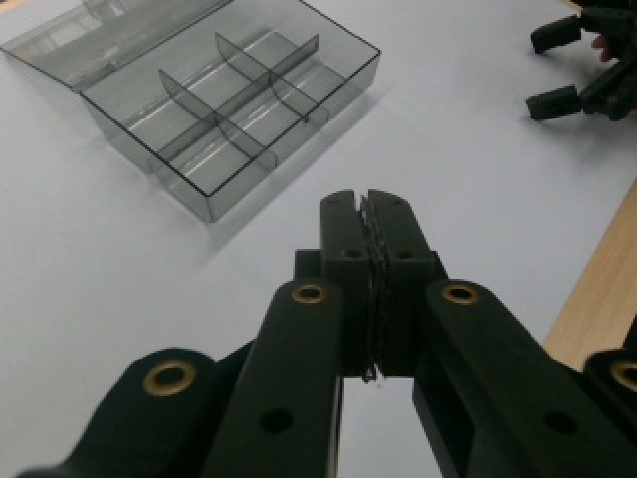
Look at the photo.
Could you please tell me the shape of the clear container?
The clear container is rectangular.
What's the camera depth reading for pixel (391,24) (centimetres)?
41.9 centimetres.
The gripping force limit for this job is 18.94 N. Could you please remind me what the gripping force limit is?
The gripping force limit is 18.94 N.
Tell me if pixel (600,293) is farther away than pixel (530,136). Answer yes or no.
No.
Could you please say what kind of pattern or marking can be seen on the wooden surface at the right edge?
Light wood grain
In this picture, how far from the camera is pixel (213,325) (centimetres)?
27.1 centimetres.
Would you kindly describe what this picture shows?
A black gripper with closed fingers points across a white surface toward an open, see-through box with dividers, while another black gripper is partly visible at the upper right.
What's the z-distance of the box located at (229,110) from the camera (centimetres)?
33.8 centimetres.
